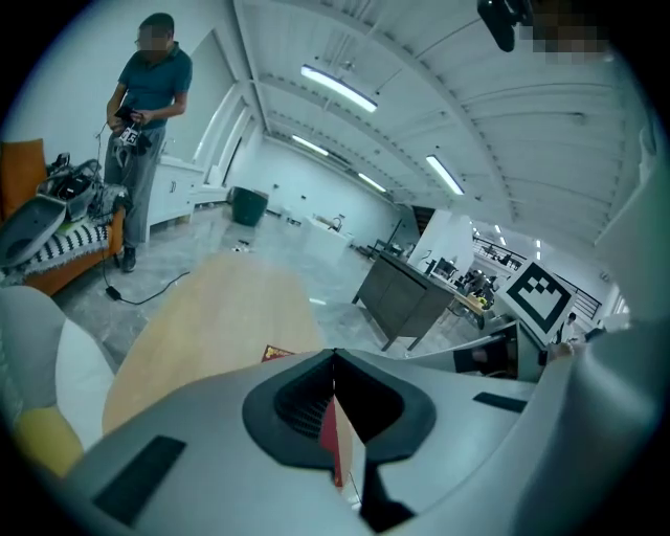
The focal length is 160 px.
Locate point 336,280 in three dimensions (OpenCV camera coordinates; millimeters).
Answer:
(59, 181, 2501)

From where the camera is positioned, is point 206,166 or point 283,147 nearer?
point 206,166

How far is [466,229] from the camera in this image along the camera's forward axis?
13.648ft

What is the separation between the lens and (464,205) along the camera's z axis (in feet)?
11.053

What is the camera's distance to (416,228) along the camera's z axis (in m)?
5.313

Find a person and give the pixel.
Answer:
(146,115)

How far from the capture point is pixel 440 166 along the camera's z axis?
7.401 ft

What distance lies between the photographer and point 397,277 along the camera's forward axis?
1.486 metres

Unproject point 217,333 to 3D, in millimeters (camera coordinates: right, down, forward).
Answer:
(-307, 172, 347)

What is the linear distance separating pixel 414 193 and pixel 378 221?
5.362 feet

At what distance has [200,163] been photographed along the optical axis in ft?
6.979

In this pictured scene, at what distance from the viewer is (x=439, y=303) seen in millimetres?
1280

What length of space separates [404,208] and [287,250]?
4591 millimetres

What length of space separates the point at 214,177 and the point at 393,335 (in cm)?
470.7

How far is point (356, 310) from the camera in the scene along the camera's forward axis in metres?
1.867

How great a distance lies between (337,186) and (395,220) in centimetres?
256.9

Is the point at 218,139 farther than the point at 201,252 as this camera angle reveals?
Yes

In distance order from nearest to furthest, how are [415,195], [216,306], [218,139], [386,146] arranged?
1. [216,306]
2. [218,139]
3. [386,146]
4. [415,195]

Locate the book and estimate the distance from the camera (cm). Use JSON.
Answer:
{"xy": [276, 353], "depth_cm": 33.8}
